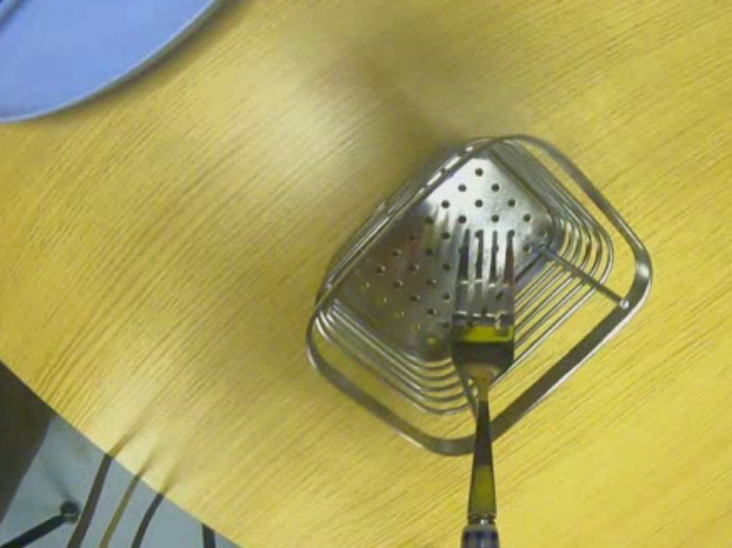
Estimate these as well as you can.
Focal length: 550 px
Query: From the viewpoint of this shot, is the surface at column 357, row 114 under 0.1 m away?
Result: Nope
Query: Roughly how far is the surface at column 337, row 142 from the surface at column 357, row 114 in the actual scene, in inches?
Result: 0.7 in
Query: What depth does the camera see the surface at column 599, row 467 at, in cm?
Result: 29.8 cm
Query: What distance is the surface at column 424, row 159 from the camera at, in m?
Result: 0.253 m
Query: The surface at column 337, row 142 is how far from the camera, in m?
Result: 0.252 m
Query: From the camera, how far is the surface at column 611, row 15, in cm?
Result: 23.0 cm
